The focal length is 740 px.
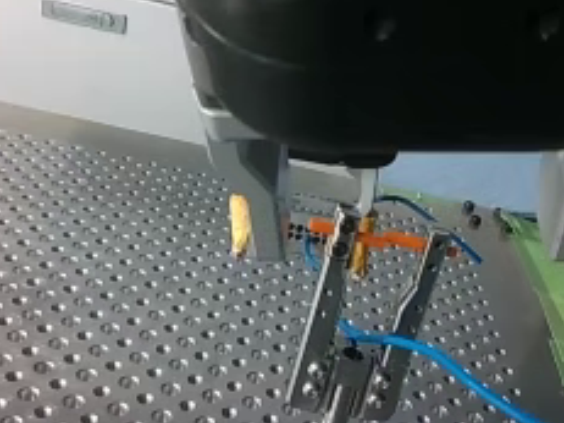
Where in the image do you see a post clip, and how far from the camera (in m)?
[333,309], 0.204 m

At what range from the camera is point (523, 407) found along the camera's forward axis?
0.410 m

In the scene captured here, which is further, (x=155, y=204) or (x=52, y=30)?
(x=52, y=30)

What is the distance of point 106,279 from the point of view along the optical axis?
0.449 meters

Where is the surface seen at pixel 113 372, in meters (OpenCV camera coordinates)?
(-0.082, 0.079, 0.376)

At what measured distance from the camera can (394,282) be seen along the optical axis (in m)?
0.515

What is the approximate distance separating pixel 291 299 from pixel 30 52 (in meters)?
0.799

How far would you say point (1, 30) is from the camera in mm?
1108

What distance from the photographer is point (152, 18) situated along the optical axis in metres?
1.089

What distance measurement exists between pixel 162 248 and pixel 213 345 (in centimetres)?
10.8

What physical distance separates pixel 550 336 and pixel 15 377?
32.8cm

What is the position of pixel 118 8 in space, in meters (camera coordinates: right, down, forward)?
(-0.231, -0.288, 1.088)

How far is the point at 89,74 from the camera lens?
1.126 metres

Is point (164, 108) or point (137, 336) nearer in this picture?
point (137, 336)

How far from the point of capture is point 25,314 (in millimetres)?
409

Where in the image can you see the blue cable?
[465,377]

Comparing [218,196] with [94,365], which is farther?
[218,196]

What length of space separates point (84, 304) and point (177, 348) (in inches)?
2.51

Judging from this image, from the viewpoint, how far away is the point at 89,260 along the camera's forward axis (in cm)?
46.6
